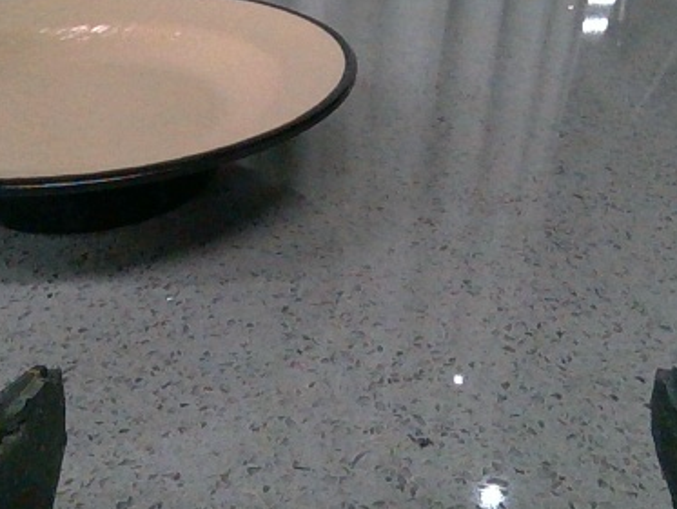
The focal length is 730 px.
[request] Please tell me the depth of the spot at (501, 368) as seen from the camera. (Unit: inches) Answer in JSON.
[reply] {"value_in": 8.4}
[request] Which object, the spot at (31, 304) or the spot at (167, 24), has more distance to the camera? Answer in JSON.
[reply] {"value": "spot at (167, 24)"}
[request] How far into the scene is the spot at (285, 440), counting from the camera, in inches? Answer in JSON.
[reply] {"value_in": 7.2}
